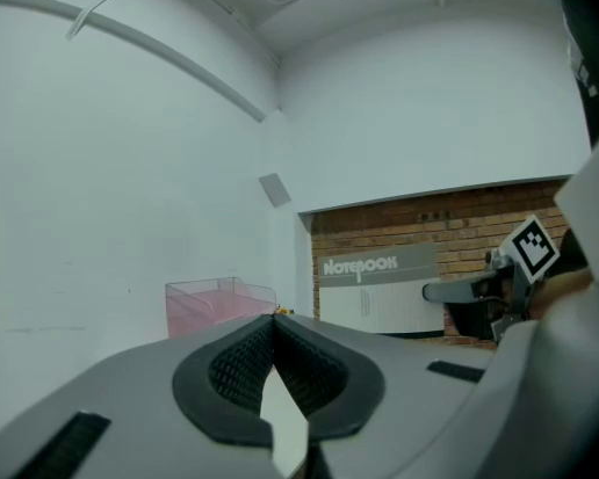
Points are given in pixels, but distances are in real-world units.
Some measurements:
How far is the point at (179, 172) away from the point at (387, 350)? Answer: Around 32 in
How far is the point at (432, 266) away from the point at (132, 343)? Answer: Around 33 in
How far is the point at (316, 288) away from the point at (143, 201)? Answer: Around 43 in
Is the point at (132, 343) less than 9 in from the camera? Answer: No
So how far away from us is the point at (387, 350) in this picture? Answer: Around 3 in
What is the distance between the camera and the point at (179, 172)? Answer: Around 23 in
Tell me the distance from the viewpoint to the point at (143, 201). Answer: Around 18 in
Give me the range from the camera to the point at (316, 288). Answer: Around 47 in
